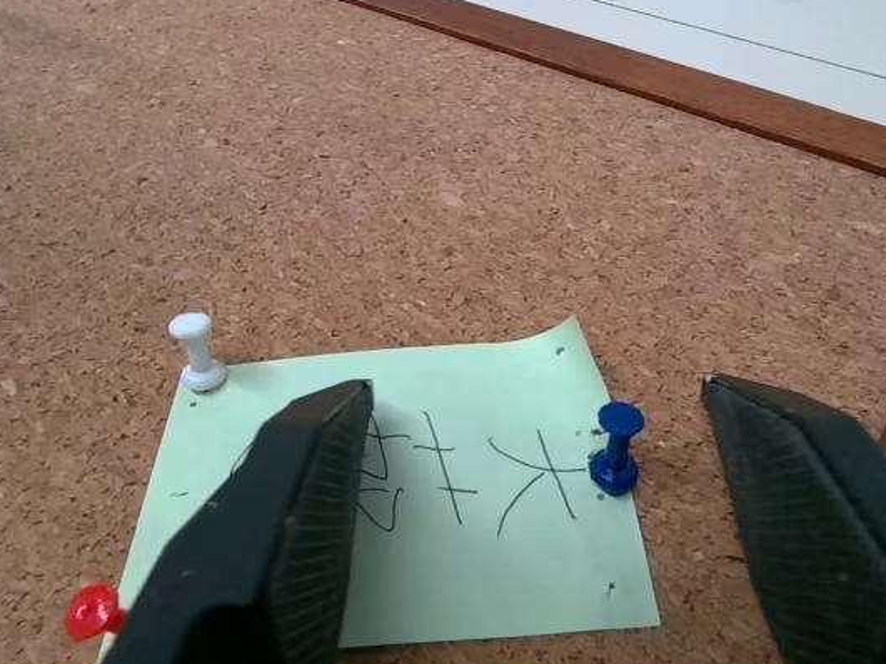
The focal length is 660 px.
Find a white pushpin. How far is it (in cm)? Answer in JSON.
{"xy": [191, 327], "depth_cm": 10.7}
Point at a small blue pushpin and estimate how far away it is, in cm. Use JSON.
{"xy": [613, 469], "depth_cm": 9.9}
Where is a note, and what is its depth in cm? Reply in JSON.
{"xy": [491, 539], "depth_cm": 9.6}
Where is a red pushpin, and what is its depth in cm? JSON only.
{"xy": [94, 611], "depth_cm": 7.8}
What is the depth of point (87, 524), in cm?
10.0
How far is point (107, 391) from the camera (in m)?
0.12
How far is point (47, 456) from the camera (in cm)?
10.8
